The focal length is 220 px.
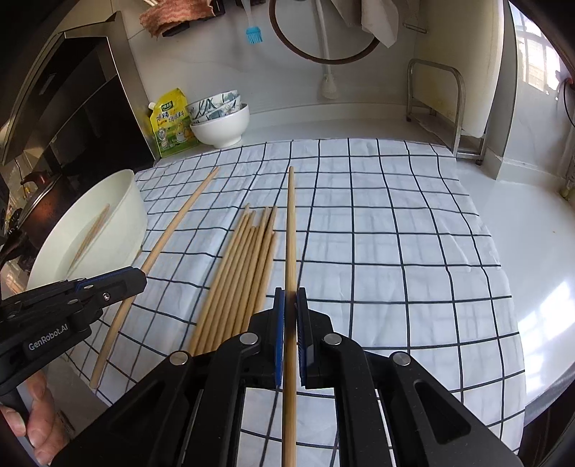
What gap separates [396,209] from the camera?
0.750 ft

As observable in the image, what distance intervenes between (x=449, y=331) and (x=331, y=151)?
0.290 m

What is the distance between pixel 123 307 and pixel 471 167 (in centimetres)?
49.0

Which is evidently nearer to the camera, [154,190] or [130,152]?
[154,190]

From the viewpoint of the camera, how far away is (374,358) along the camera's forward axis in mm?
71

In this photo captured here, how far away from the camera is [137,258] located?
253 millimetres

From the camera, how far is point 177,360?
6.3 centimetres

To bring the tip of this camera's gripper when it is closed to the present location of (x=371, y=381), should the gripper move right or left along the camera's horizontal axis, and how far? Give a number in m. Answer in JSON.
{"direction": "right", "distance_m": 0.024}

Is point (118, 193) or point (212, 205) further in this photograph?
point (118, 193)

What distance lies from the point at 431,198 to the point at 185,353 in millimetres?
287

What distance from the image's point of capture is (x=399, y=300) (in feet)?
0.531

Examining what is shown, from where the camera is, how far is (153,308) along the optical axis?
0.195 meters

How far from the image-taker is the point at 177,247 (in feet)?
0.819

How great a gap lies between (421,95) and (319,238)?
0.414 m

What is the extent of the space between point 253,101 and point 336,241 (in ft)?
1.425

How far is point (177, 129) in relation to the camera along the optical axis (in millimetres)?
468

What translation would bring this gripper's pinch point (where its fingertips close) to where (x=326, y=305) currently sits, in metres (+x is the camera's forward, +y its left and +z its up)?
(0.045, -0.030, -0.012)

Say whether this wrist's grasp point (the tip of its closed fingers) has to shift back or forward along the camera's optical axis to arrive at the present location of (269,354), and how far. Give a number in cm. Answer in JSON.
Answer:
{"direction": "back", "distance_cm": 5.7}

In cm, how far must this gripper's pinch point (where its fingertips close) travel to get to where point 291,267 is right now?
2.4

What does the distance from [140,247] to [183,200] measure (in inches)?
4.04

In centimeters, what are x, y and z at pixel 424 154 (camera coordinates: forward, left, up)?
(26.7, -20.4, 13.7)

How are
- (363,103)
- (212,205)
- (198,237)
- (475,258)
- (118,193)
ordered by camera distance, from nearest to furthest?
(475,258) < (198,237) < (212,205) < (118,193) < (363,103)

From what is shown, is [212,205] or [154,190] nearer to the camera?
[212,205]

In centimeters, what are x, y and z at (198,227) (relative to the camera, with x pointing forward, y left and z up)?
(26.5, 11.5, 2.2)

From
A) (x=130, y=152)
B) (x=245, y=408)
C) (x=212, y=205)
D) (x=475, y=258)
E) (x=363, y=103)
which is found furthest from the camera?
(x=130, y=152)

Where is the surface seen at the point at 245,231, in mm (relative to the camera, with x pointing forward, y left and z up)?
(241, 48, 15)

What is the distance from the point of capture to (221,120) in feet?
1.199
